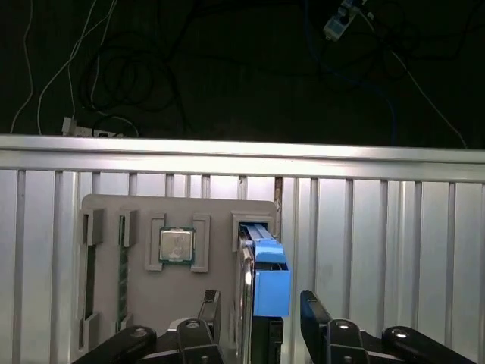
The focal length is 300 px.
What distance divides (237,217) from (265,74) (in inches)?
38.92

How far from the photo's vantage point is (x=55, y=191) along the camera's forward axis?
32.1cm

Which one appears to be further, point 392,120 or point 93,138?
point 392,120

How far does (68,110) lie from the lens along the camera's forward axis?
3.759 feet

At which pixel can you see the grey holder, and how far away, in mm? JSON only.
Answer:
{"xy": [216, 213], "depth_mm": 319}

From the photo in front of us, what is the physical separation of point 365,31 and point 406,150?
106.2 centimetres

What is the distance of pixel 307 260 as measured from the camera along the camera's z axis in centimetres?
33.1

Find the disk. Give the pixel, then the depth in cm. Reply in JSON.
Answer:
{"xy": [265, 283], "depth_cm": 17.0}

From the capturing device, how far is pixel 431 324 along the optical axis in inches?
13.24

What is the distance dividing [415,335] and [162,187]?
271 mm

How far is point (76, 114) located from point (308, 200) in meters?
1.122

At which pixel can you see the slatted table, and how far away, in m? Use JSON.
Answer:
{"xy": [379, 228], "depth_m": 0.335}

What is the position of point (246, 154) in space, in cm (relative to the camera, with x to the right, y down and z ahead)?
(0.4, -3.5, 33.0)

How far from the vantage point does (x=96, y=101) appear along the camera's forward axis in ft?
3.767

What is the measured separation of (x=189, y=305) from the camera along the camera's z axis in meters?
0.317

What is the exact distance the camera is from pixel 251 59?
1.162 meters

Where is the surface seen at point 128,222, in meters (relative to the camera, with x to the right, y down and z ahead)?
(-0.112, 0.036, 0.293)

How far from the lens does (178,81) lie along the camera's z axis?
1.154 meters

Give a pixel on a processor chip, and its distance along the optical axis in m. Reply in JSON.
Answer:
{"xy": [176, 246], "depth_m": 0.306}

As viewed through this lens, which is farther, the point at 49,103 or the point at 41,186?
the point at 49,103

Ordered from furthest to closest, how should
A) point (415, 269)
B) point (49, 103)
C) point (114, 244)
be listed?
1. point (49, 103)
2. point (415, 269)
3. point (114, 244)
